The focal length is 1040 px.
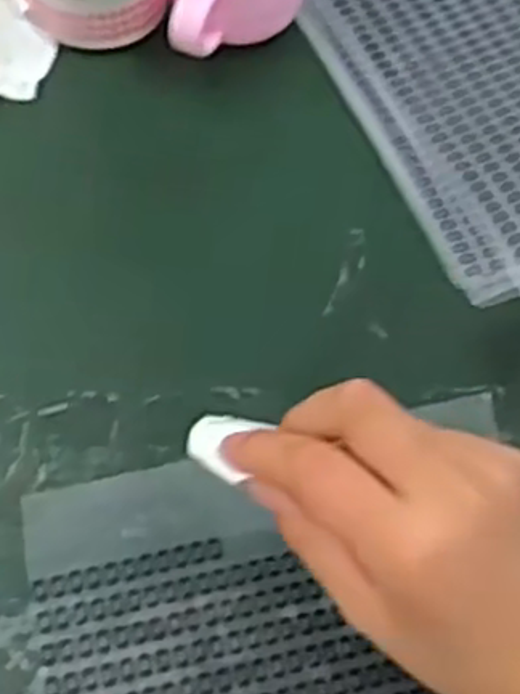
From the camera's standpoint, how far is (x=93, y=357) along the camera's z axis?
0.508 m

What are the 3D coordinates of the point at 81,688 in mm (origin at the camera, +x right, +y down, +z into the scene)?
(-63, 121, 377)

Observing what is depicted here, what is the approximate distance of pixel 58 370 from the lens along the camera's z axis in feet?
1.665

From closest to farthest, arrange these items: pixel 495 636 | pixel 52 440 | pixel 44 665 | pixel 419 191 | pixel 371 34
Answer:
pixel 495 636
pixel 44 665
pixel 52 440
pixel 419 191
pixel 371 34

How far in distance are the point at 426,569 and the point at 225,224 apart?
0.244 metres

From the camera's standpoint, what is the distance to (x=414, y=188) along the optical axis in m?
0.477

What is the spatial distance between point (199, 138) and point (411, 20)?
5.09 inches

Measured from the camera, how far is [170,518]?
1.334 feet

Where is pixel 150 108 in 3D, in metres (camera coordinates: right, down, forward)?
(-0.053, -0.116, 0.511)

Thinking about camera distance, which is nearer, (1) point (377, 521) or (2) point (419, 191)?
(1) point (377, 521)

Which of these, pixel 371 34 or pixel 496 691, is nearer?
pixel 496 691

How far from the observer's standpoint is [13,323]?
0.511 metres

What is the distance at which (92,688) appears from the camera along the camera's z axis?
377 millimetres

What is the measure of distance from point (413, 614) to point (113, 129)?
296 millimetres

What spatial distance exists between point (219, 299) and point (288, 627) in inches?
6.75

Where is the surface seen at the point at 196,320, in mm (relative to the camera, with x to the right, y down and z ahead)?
(-30, -13, 502)

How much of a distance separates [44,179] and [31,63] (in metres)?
0.058

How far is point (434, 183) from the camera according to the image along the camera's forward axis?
48.0cm

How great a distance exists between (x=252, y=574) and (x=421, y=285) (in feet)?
0.485

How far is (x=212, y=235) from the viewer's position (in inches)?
19.85

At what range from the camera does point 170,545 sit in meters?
0.402

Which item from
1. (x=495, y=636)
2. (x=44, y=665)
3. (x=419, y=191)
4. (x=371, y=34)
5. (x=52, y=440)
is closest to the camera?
(x=495, y=636)

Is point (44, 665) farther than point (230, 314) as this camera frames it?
No
